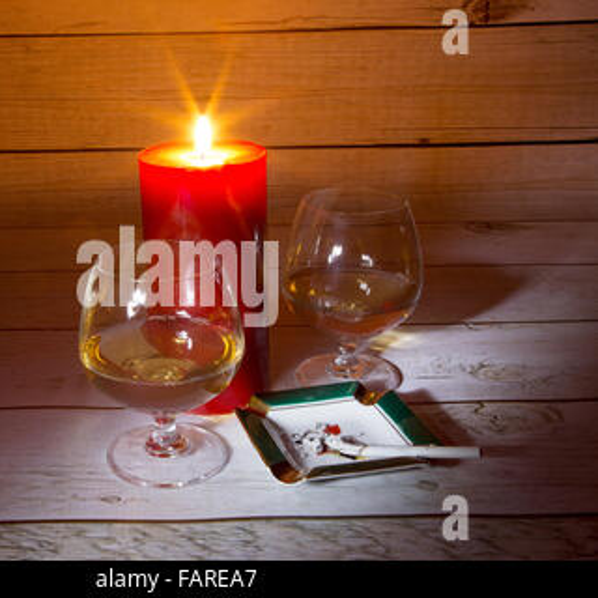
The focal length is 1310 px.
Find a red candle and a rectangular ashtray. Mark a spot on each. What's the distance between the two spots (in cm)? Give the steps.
Red candle: at (213, 217), depth ≈ 70.3 cm
Rectangular ashtray: at (329, 410), depth ≈ 71.4 cm
Gap across the image ≈ 12.2 cm
Depth gap = 71.4 − 70.3 = 1.1 cm
Distance = √(gap across the image² + depth gap²) = √(12.2² + 1.1²) = 12.2 cm
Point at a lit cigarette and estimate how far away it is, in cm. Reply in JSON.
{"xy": [400, 451], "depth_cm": 66.6}
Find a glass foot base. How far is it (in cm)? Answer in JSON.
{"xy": [170, 466], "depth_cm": 67.7}
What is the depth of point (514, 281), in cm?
89.3
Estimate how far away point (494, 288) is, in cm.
88.1
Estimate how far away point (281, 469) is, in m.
0.66
